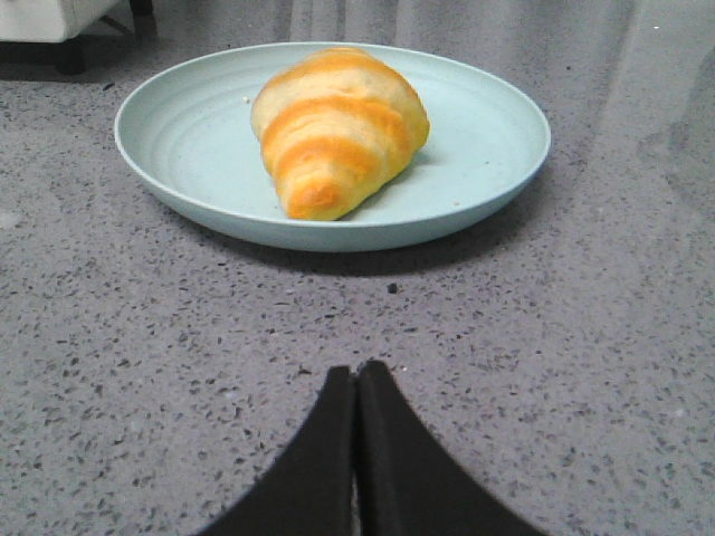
Along the horizontal axis, does the gripper sit right of the pale green plate @ (x=182, y=127)? -> Yep
Does the bread @ (x=339, y=122) fall inside a 6 cm radius around the gripper's fingertips? -> Nope
Can you tell me whether moving the gripper 27 cm forward would leave its fingertips short of the pale green plate @ (x=182, y=127)? -> Nope
